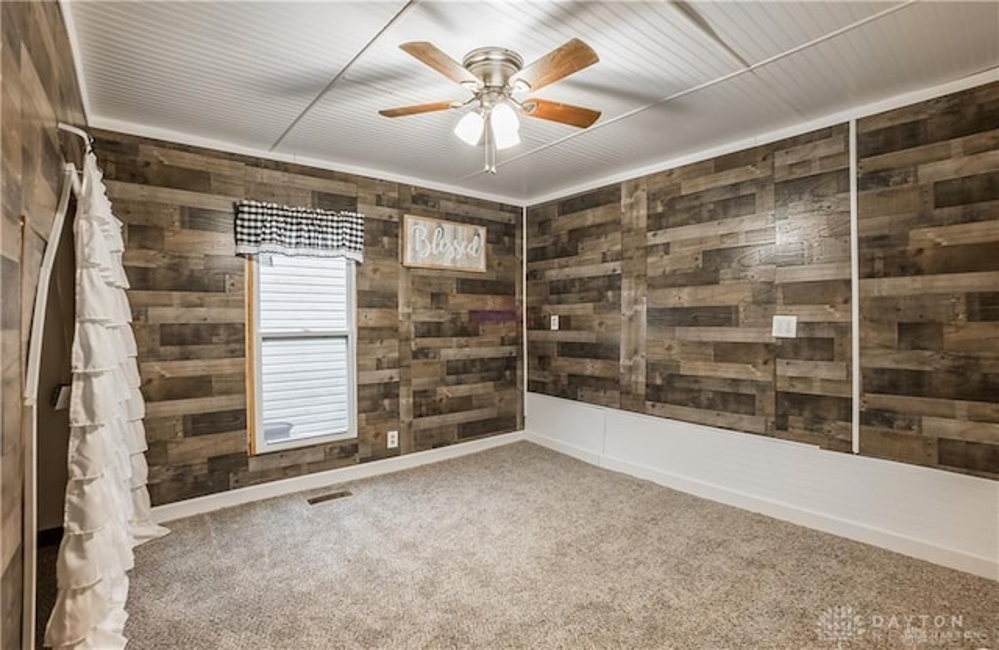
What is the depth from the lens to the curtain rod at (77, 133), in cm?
189.2
